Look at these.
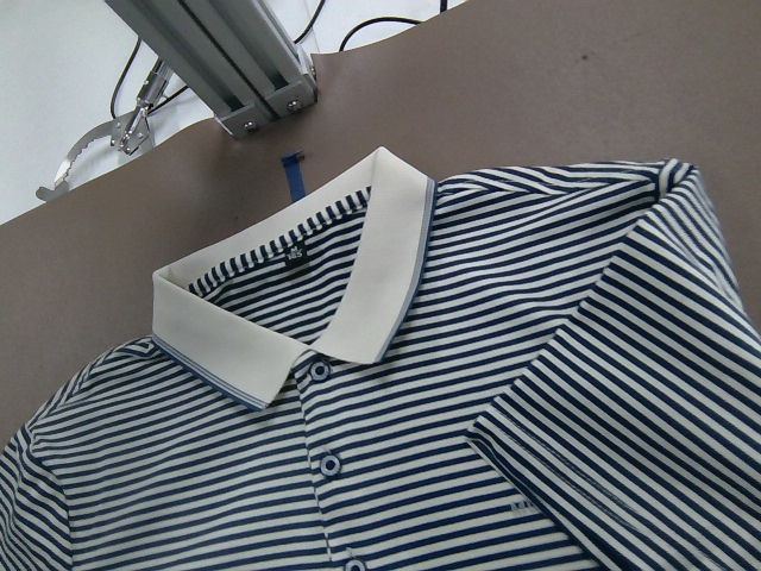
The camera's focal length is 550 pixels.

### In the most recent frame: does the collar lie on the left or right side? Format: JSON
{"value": "left"}

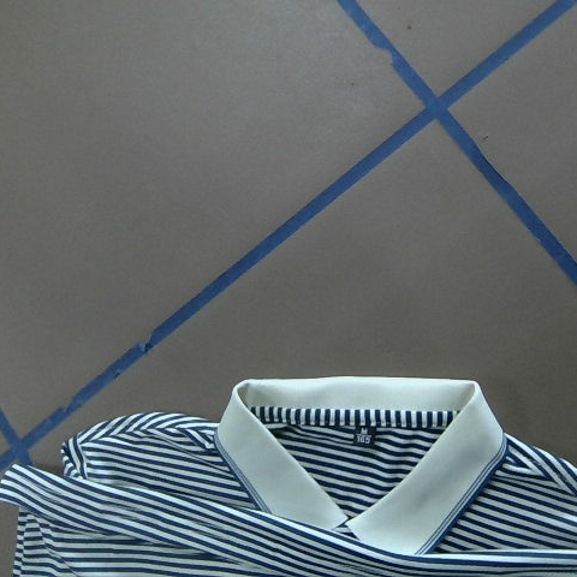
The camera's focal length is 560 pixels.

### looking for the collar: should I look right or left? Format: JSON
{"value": "right"}

